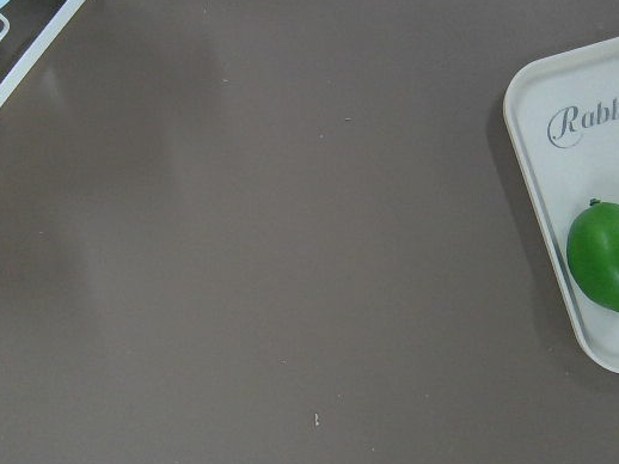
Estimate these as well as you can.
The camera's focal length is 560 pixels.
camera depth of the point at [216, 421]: 37cm
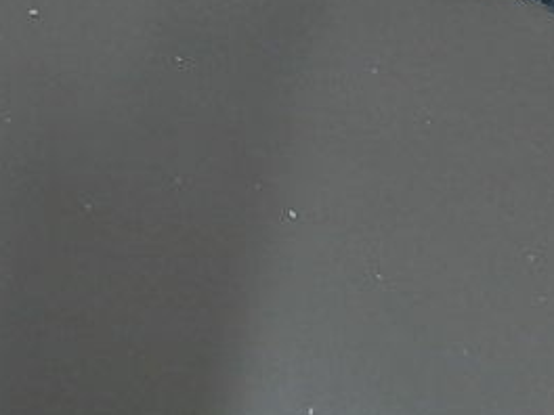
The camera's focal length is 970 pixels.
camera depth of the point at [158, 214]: 35cm
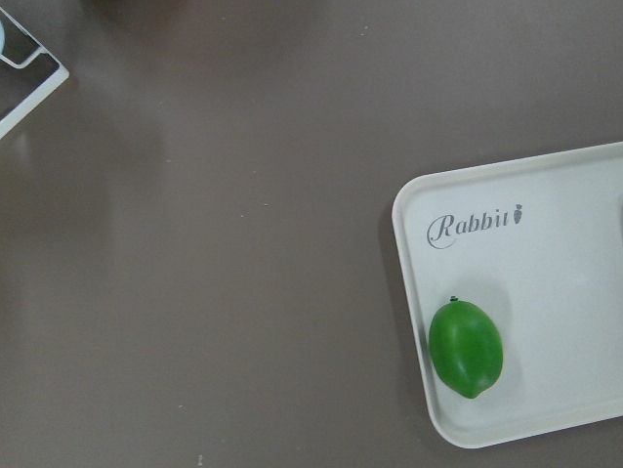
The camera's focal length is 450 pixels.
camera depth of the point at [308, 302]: 37cm
